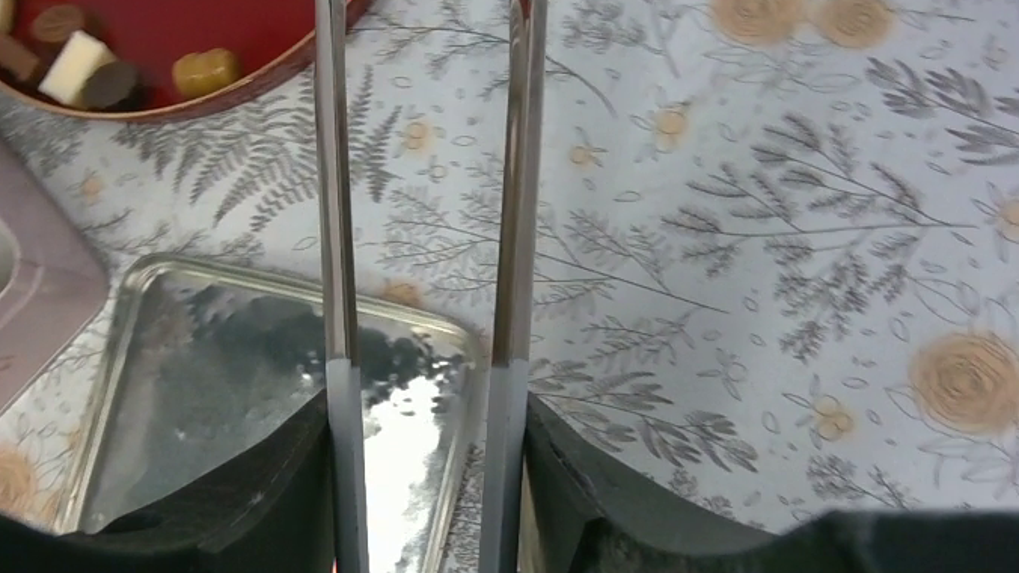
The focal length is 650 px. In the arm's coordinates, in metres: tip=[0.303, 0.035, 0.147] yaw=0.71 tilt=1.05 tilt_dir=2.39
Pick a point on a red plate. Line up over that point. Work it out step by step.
Red plate: at (174, 5)
Going straight down, the gripper lands at: (494, 416)
Error right in the picture ≈ -0.165 m
Error up in the picture ≈ 0.219 m
Picture right, in the arm's axes = (cos(yaw), sin(yaw)) = (cos(0.71), sin(0.71)) = (0.758, 0.652)
Picture up, in the arm's axes = (-sin(yaw), cos(yaw)) = (-0.652, 0.758)
Move = error right * picture right + error up * picture up = -0.165 * (0.758, 0.652) + 0.219 * (-0.652, 0.758) = (-0.268, 0.058) m
Goal = tip + move = (0.303, 0.035) + (-0.268, 0.058) = (0.035, 0.093) m
Length of the move = sqrt((-0.268)^2 + 0.058^2) = 0.274 m
Lined up before moving (within 0.02 m)? 0.274 >= 0.02, so no
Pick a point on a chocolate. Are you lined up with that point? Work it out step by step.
Chocolate: at (112, 89)
Going straight down, the gripper lands at: (494, 416)
Error right in the picture ≈ -0.185 m
Error up in the picture ≈ 0.163 m
Picture right, in the arm's axes = (cos(yaw), sin(yaw)) = (cos(0.71), sin(0.71)) = (0.758, 0.652)
Picture up, in the arm's axes = (-sin(yaw), cos(yaw)) = (-0.652, 0.758)
Move = error right * picture right + error up * picture up = -0.185 * (0.758, 0.652) + 0.163 * (-0.652, 0.758) = (-0.247, 0.003) m
Goal = tip + move = (0.303, 0.035) + (-0.247, 0.003) = (0.056, 0.038) m
Length of the move = sqrt((-0.247)^2 + 0.003^2) = 0.247 m
Lined up (within 0.02 m)? 0.247 >= 0.02, so no
